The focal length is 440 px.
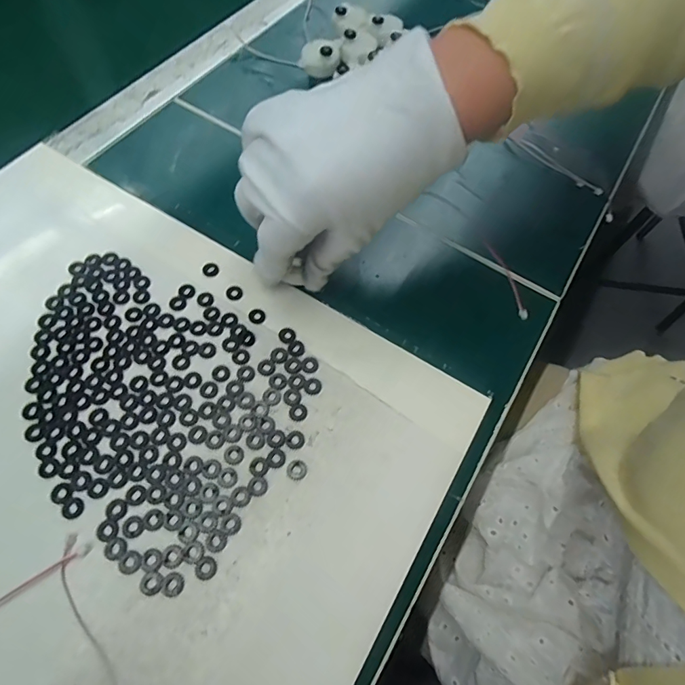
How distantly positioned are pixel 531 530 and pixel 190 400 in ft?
0.93

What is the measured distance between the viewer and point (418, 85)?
193mm

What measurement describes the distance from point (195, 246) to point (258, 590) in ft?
0.71

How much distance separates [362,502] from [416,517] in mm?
30

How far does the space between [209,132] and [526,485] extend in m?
0.38

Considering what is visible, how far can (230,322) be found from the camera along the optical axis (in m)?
0.28

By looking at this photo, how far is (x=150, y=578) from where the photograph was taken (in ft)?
0.69

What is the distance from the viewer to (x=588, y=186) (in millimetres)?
343

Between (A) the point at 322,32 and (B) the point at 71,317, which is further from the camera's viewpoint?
(A) the point at 322,32

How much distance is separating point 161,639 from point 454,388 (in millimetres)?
199

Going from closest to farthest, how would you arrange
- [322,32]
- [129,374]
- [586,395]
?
[129,374]
[586,395]
[322,32]

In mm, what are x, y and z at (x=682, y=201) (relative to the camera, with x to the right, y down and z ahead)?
(547, -226, 699)

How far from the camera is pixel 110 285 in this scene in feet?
0.93

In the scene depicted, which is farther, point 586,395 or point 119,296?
point 586,395

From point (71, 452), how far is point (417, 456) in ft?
0.63

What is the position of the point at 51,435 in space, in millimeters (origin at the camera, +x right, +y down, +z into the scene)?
(-161, 51, 240)

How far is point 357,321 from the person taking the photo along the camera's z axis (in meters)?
0.28

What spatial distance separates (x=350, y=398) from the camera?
0.848 ft

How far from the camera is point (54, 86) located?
0.84 m

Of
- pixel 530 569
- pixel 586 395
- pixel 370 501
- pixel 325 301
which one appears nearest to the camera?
pixel 370 501

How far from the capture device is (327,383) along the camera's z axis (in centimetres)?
26.2

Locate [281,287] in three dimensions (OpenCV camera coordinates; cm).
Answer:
(-4.0, -3.7, 28.9)

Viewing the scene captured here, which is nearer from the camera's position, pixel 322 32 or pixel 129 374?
pixel 129 374
